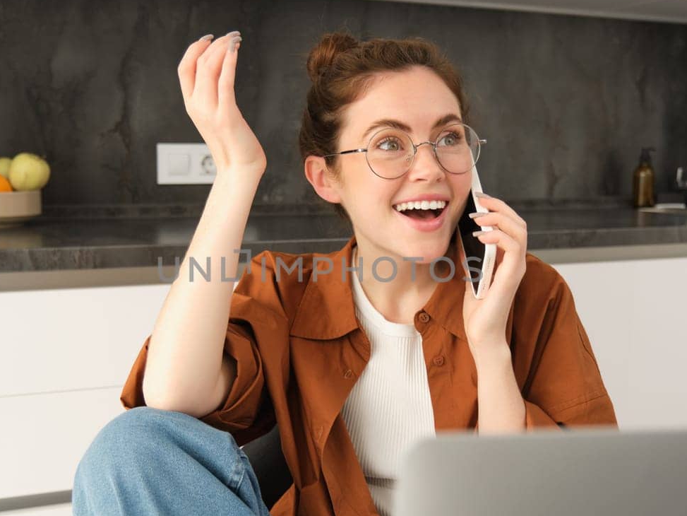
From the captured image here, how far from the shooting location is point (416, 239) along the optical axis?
116 cm

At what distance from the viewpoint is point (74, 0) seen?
6.95ft

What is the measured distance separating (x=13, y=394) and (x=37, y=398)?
4 cm

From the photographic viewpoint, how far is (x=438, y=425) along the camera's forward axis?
1139mm

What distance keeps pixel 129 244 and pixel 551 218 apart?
1208 millimetres

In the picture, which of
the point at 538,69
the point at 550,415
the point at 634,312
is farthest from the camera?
the point at 538,69

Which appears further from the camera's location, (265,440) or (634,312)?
(634,312)

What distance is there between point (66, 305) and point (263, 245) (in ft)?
1.25

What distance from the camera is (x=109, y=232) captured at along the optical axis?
6.04 feet

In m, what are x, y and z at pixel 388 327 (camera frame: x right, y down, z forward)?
(0.06, 0.09, 1.20)

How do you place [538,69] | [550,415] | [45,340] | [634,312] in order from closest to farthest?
[550,415]
[45,340]
[634,312]
[538,69]

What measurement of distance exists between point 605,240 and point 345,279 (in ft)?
3.25

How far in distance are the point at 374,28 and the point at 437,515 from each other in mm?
2166

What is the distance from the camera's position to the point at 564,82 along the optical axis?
2.73 meters

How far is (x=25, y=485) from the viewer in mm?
1584

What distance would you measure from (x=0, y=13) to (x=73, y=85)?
0.75 feet

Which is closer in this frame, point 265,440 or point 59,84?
point 265,440

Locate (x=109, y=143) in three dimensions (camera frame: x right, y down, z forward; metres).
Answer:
(-0.58, -0.28, 2.18)

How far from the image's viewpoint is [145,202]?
2238 mm

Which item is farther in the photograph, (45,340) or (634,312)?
(634,312)

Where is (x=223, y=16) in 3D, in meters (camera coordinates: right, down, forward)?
(-0.31, -0.62, 2.28)

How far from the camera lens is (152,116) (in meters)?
2.22

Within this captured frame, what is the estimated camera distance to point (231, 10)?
7.51 ft
